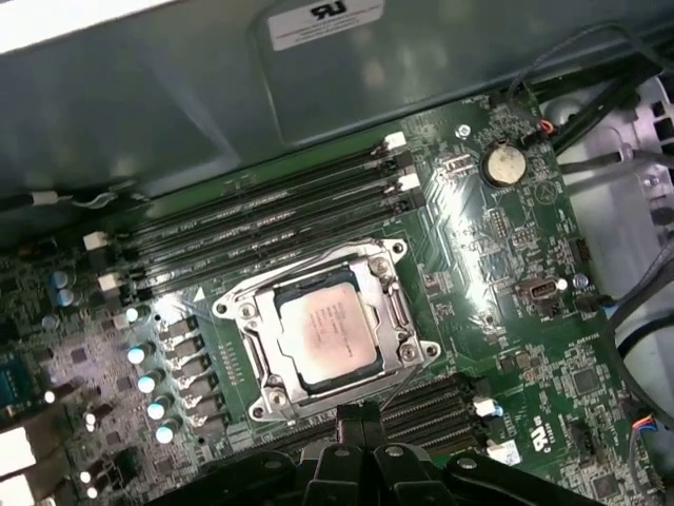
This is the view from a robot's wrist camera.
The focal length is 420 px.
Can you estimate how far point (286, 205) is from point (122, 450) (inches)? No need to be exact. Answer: About 6 in apart.
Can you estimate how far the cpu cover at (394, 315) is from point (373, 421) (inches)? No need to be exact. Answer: About 3 in apart.
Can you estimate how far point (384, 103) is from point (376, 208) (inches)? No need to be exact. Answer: About 2 in apart.
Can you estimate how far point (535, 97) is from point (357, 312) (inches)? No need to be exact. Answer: About 6 in apart.
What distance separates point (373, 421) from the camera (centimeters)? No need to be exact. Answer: The depth is 14 cm.
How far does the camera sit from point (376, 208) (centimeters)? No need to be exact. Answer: It's 21 cm away.
